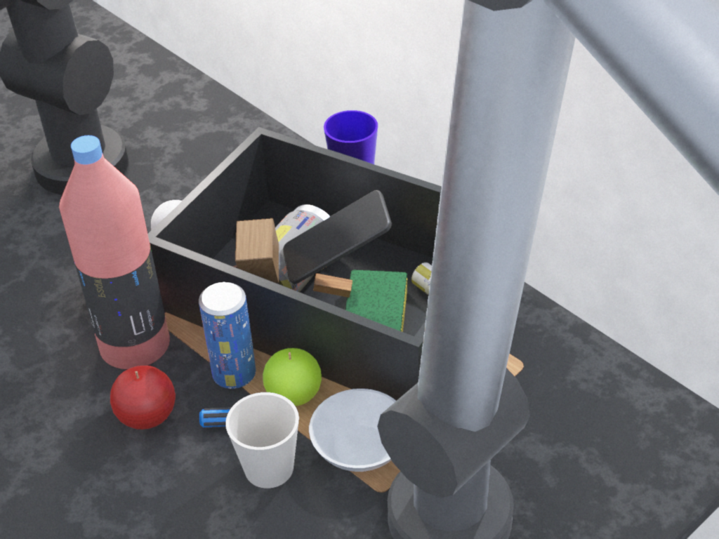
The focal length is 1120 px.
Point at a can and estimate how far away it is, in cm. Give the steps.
Location: (227, 335)
Opposite edges: (205, 339), (250, 332)
Apparent size = √((250 - 205)² + (339 - 332)²) = 46 px
True size ≈ 5.1 cm
Distance = focal length × true size / apparent size = 1120 × 5.1 / 46 = 124.2 cm
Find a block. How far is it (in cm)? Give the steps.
Location: (333, 285)
Opposite edges: (314, 282), (350, 288)
Apparent size = √((350 - 314)² + (288 - 282)²) = 36 px
True size ≈ 4.5 cm
Distance = focal length × true size / apparent size = 1120 × 4.5 / 36 = 140.0 cm
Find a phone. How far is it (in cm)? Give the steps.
Location: (336, 236)
Opposite edges: (286, 266), (386, 207)
Apparent size = √((386 - 286)² + (266 - 207)²) = 116 px
True size ≈ 14.6 cm
Distance = focal length × true size / apparent size = 1120 × 14.6 / 116 = 141.0 cm
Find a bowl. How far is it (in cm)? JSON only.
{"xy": [351, 429], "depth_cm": 128.9}
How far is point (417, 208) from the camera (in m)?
1.454
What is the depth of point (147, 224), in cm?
157.3
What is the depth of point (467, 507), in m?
1.126
